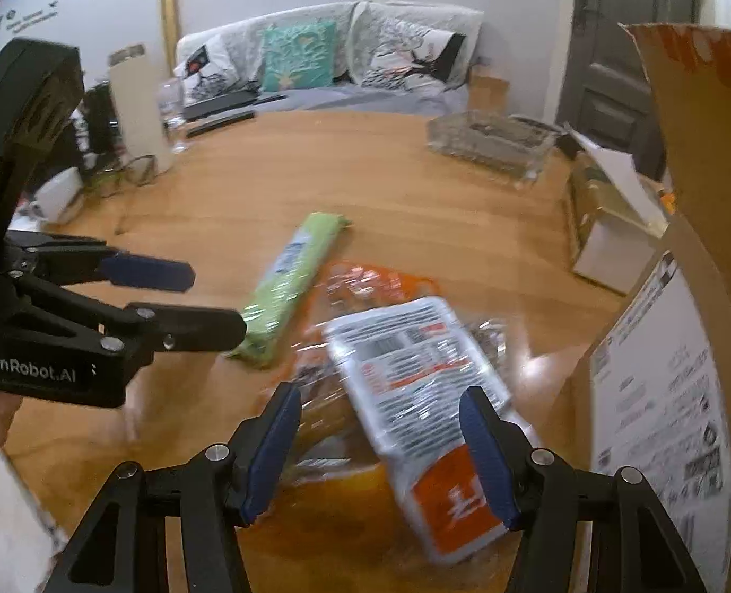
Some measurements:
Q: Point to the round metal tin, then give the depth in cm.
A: I'd need a view that shows the round metal tin, and this one doesn't.
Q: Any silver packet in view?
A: yep
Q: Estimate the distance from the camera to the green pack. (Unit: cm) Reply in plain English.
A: The depth is 19.5 centimeters.
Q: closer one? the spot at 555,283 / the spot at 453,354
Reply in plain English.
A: Going with the spot at 453,354.
